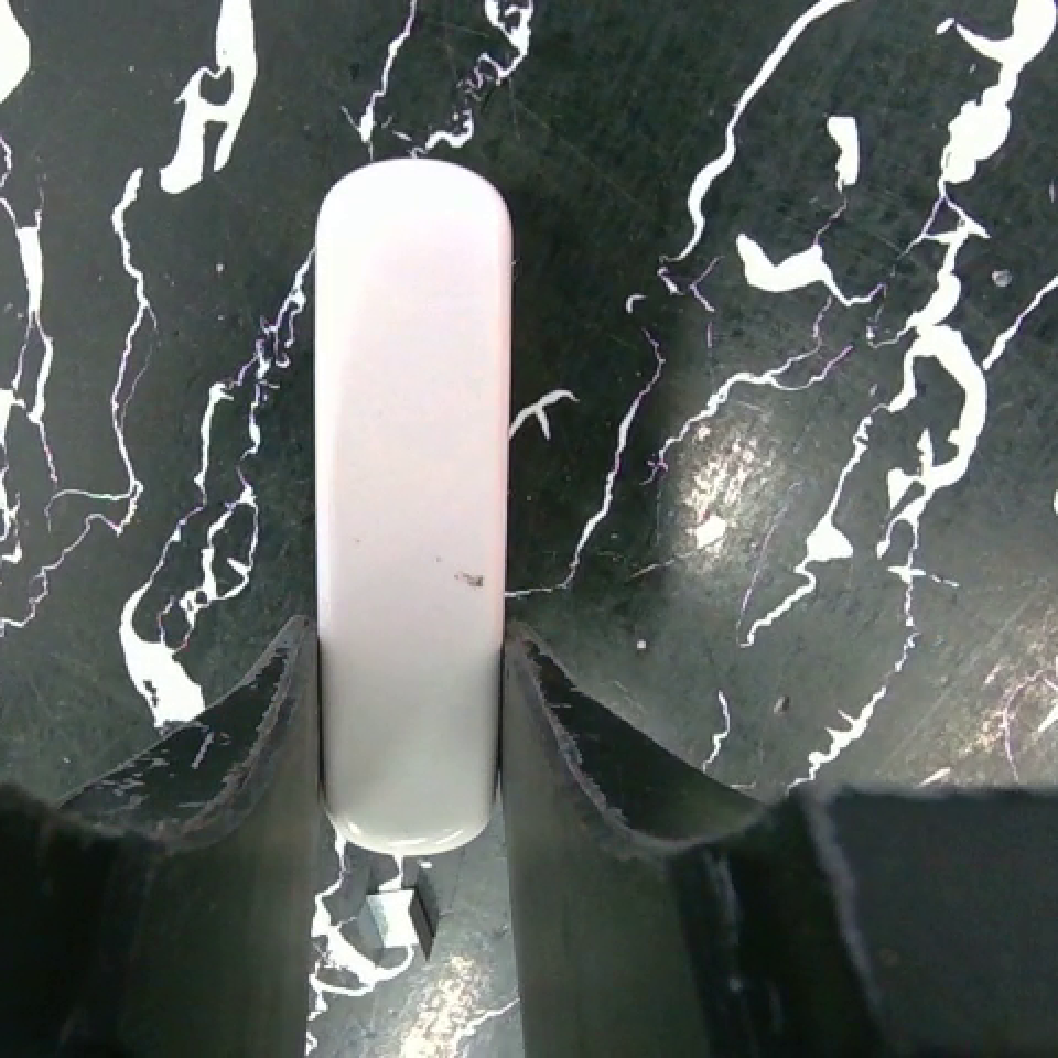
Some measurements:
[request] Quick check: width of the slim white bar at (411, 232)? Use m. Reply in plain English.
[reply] It's about 0.027 m across.
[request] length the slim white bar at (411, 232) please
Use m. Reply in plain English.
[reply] Somewhere around 0.103 m.
